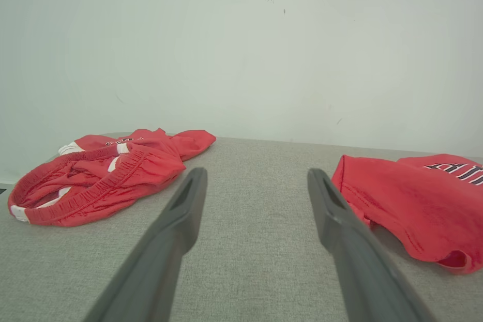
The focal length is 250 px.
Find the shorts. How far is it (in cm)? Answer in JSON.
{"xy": [103, 173], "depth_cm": 30.9}
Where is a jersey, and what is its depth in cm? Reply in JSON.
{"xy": [434, 204], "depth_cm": 27.2}
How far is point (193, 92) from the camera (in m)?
0.651
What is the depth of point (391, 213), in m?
0.264
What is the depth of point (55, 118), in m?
0.684
